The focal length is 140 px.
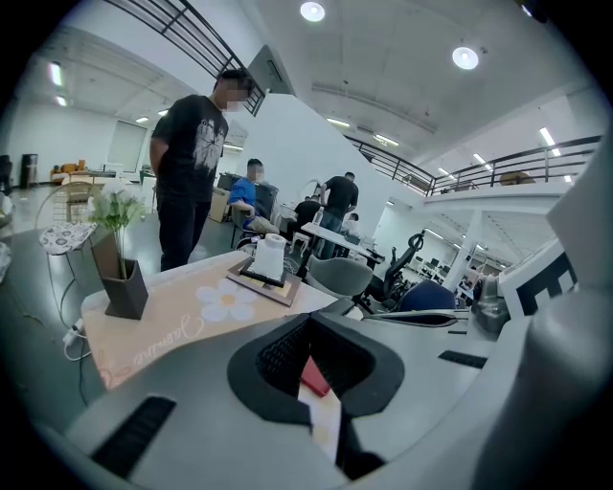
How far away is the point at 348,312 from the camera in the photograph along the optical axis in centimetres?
42.5

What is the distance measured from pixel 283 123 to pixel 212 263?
12.296 feet

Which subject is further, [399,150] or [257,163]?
[399,150]

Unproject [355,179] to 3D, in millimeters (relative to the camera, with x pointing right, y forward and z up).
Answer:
(1083, 3025, 1467)

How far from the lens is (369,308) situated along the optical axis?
4.850 feet

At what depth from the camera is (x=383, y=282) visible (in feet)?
4.352

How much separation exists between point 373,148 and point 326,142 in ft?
7.406

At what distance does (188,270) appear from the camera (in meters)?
0.371

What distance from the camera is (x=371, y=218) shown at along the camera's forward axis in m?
3.175

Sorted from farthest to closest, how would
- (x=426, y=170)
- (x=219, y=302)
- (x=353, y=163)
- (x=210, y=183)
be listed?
1. (x=426, y=170)
2. (x=353, y=163)
3. (x=210, y=183)
4. (x=219, y=302)

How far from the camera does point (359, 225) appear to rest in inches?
127.20

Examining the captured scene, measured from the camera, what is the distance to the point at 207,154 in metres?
0.603

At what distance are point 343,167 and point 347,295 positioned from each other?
2.974 metres

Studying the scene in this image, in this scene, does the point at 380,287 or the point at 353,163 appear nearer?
the point at 380,287

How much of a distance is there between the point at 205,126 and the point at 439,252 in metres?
7.419

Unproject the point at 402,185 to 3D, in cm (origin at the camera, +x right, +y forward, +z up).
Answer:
(310.5, 405.2, 193.5)

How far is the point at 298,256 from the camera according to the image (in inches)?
101.10

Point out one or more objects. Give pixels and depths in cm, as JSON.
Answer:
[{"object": "cup", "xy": [270, 256], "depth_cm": 44.4}]
